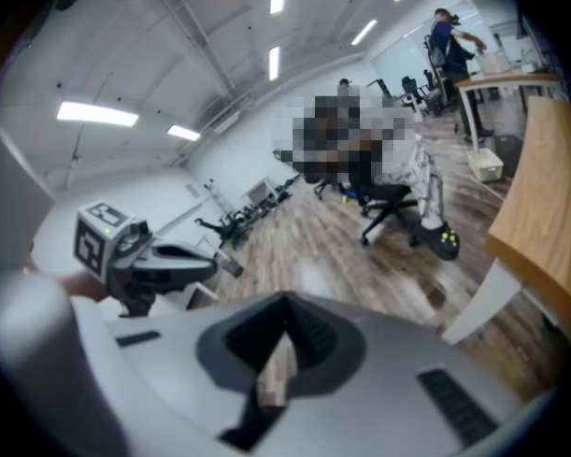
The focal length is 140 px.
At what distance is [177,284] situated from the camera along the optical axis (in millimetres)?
144

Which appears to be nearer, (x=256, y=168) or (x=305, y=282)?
(x=305, y=282)

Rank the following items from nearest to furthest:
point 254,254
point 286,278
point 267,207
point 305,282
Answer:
point 305,282 < point 286,278 < point 254,254 < point 267,207

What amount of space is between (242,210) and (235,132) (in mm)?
2594

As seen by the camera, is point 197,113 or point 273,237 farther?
point 197,113

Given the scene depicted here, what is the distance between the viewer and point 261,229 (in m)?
2.949

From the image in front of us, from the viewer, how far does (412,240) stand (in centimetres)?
72.7

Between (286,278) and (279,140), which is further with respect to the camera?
(279,140)

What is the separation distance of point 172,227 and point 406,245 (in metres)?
3.872

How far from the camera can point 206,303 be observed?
1.895m

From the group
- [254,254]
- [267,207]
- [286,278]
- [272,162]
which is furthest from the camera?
[272,162]

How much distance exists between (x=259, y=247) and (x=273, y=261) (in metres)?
0.652

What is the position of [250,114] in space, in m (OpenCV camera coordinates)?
(-1.089, -3.590, 3.593)

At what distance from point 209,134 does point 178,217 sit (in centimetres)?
295.4

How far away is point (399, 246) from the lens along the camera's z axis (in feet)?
2.708

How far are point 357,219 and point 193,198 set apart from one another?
4.404 m

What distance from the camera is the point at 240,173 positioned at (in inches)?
172.53

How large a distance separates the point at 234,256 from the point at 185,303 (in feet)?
4.208

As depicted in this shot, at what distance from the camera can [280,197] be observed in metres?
3.767

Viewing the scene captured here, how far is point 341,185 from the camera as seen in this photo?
997 millimetres

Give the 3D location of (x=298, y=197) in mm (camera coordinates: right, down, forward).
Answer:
(290, -681, 3035)

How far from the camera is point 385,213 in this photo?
957 mm

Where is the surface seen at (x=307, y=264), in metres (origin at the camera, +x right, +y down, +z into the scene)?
(0.216, 0.343, 1.324)
